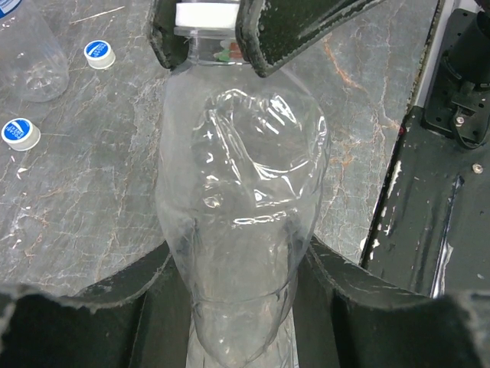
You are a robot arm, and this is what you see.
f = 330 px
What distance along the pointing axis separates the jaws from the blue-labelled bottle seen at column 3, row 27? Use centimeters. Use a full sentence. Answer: Counting only the direction the gripper points, the blue-labelled bottle seen at column 3, row 27 is ahead of the jaw tips by 19.7cm.
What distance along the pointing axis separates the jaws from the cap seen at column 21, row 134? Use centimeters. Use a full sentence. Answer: Counting only the direction the gripper points, the cap seen at column 21, row 134 is ahead of the jaw tips by 16.3cm.
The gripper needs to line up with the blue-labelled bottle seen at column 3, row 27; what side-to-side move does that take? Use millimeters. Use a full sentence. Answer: Lining my fingers up with the blue-labelled bottle seen at column 3, row 27 takes a sideways move of 202mm to the left.
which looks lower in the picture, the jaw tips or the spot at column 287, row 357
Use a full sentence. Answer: In the picture, the spot at column 287, row 357 appears lower than the jaw tips.
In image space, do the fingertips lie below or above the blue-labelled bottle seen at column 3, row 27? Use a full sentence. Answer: In the photo, the fingertips are below the blue-labelled bottle seen at column 3, row 27.
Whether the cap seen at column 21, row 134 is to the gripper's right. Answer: No
